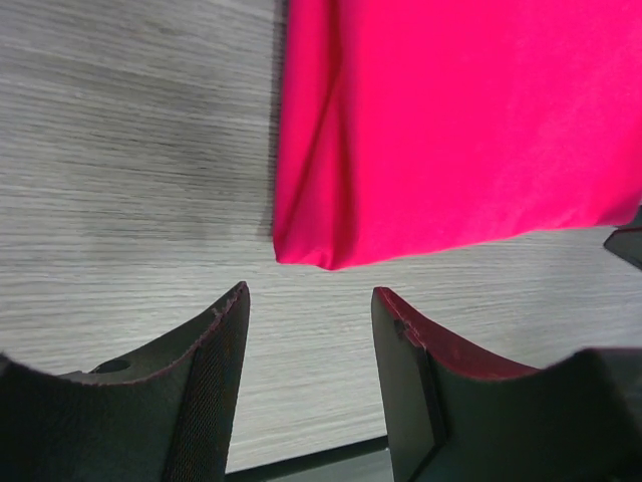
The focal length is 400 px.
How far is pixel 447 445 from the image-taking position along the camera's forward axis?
0.067 meters

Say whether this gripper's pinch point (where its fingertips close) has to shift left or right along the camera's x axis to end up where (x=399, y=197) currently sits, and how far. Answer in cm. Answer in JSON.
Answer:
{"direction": "right", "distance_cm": 3.7}

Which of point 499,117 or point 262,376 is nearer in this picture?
point 499,117

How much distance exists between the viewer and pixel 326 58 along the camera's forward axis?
13.8cm

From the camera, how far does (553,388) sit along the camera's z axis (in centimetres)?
4.2

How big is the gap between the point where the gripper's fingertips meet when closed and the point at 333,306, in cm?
6.7

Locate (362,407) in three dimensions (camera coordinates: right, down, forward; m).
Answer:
(0.029, 0.116, 0.278)

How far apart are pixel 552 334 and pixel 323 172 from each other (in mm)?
298

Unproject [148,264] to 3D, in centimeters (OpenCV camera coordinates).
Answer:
(-7.0, 0.9, 15.9)

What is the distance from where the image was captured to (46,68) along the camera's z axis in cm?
11.5

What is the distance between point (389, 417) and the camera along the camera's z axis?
4.49 inches

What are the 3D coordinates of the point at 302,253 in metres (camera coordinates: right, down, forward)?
(-0.008, 0.004, 0.167)

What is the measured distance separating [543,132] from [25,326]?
24.0 cm

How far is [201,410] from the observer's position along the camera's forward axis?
0.084 metres

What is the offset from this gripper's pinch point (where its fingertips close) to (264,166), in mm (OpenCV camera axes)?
(-20, -49, 8)

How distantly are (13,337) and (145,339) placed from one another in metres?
0.048

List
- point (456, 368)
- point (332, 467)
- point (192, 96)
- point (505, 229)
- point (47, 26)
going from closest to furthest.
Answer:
point (456, 368), point (47, 26), point (192, 96), point (505, 229), point (332, 467)

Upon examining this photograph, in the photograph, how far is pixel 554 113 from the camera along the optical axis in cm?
18.5

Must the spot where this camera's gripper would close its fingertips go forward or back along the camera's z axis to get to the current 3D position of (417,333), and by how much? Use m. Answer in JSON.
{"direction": "back", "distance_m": 0.055}

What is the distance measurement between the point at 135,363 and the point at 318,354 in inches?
6.43

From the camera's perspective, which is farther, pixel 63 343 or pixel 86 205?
pixel 63 343

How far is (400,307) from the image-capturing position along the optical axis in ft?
0.381

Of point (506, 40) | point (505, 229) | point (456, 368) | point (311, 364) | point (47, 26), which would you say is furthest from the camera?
point (311, 364)

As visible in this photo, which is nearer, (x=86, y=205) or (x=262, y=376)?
(x=86, y=205)

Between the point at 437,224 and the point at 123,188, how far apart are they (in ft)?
0.439

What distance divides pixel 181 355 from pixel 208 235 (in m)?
0.089

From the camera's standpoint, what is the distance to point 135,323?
0.170 metres
